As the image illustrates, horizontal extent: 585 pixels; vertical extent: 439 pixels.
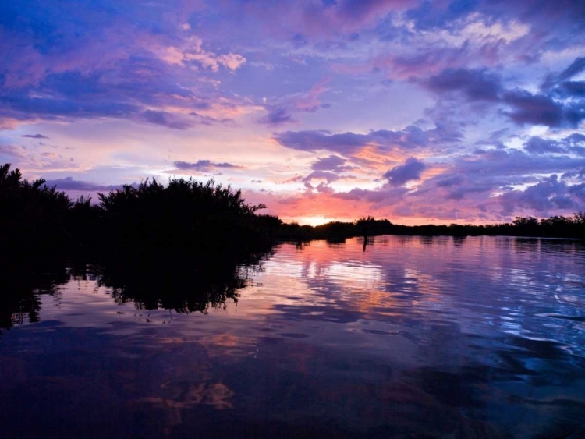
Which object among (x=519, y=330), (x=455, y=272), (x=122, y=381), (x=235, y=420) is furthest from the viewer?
(x=455, y=272)

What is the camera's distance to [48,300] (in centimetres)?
993

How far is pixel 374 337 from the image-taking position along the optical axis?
7.51 meters

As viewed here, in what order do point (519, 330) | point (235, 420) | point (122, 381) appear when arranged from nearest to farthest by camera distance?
1. point (235, 420)
2. point (122, 381)
3. point (519, 330)

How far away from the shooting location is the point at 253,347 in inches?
260

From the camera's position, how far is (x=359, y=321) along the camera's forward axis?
8688 millimetres

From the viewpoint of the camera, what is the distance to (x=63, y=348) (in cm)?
635

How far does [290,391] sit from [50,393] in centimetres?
263

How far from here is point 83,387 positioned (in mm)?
4898

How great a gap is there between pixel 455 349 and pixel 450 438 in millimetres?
3093

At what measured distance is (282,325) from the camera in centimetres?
816

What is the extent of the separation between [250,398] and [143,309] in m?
5.21

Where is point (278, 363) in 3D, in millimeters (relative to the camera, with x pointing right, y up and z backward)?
(-187, -1973, -5891)

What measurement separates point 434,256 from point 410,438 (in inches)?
1066

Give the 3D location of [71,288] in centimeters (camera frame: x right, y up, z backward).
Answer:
(-612, -190, -1193)

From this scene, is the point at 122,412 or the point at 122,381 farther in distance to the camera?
the point at 122,381

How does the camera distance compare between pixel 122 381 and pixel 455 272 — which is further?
pixel 455 272

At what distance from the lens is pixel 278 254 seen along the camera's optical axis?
28203mm

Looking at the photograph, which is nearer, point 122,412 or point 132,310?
point 122,412

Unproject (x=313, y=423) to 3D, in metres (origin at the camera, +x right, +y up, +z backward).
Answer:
(0.21, -2.00, -4.21)

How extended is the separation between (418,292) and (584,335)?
16.9 ft

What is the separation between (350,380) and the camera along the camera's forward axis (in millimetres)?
5359

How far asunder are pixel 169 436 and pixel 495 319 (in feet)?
25.3
